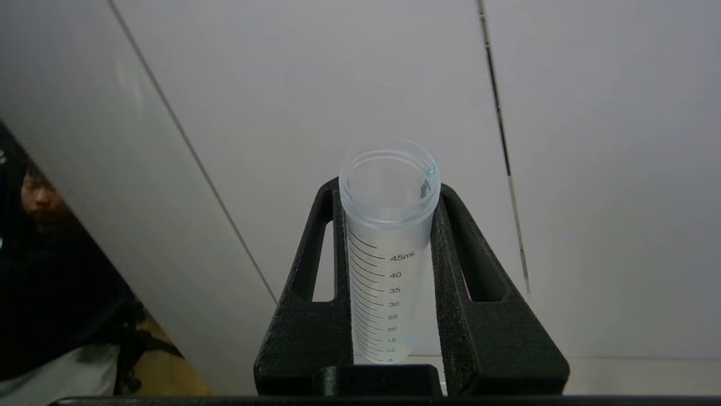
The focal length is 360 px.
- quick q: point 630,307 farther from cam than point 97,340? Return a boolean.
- False
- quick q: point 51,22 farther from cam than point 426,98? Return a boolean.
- True
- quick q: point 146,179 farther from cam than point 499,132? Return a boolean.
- True
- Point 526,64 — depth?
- 13.7 in.
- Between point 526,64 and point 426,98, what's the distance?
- 4.0 in.
